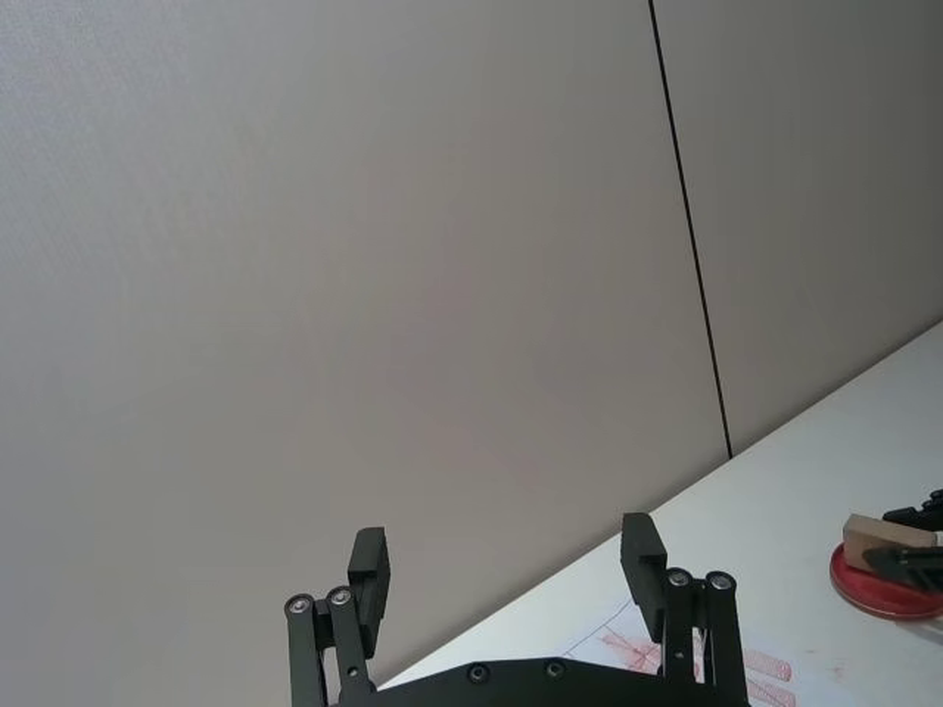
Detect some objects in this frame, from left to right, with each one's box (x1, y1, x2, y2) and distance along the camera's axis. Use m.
- paper with red drawing: [560, 602, 856, 707], 0.318 m
- red plate: [830, 545, 943, 620], 0.343 m

